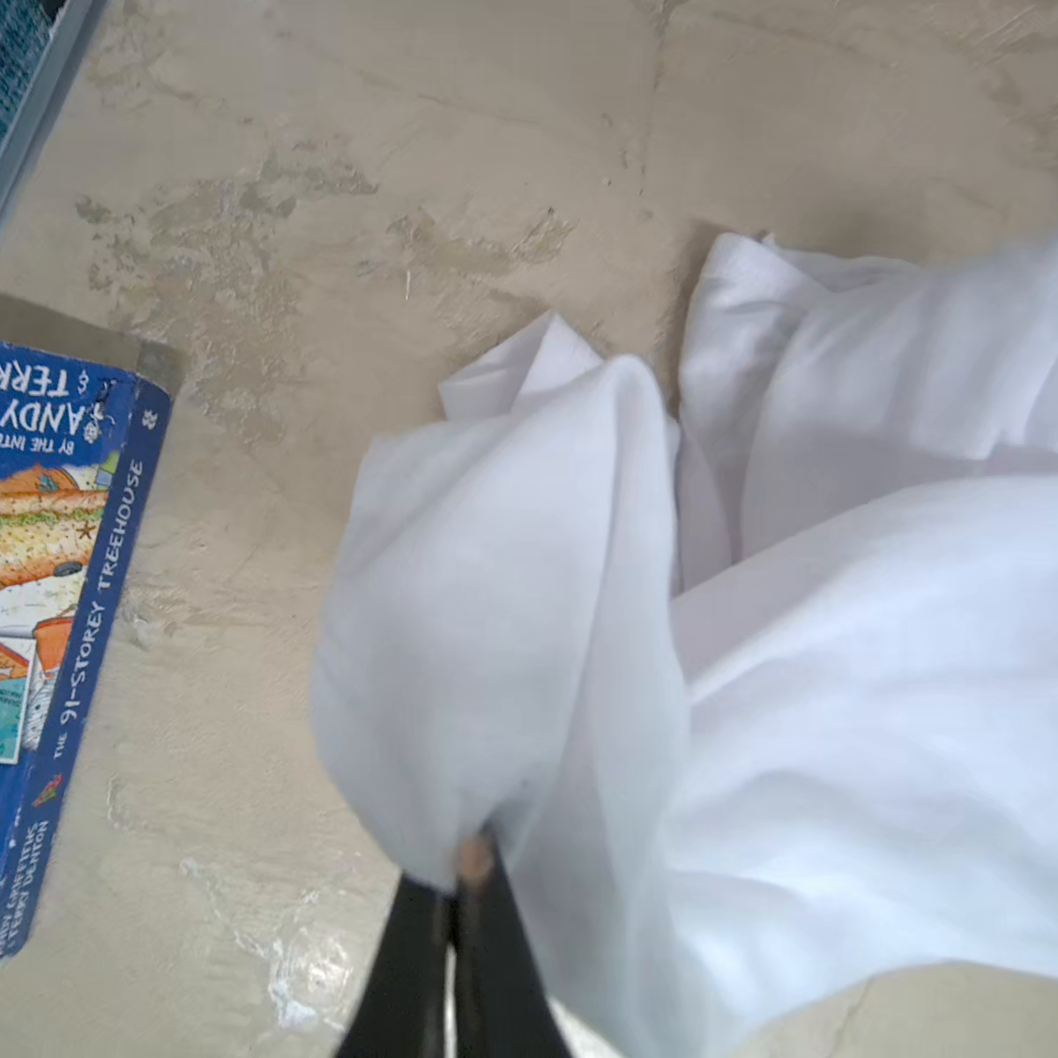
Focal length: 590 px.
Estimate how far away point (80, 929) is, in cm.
21.1
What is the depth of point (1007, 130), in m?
0.225
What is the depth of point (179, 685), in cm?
22.3
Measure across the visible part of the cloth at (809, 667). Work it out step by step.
Real size ~ 20.3 cm
Endpoints: (739, 236), (861, 979)
Size in pixels = sqrt((861 - 739)**2 + (979 - 236)**2) = 753 px
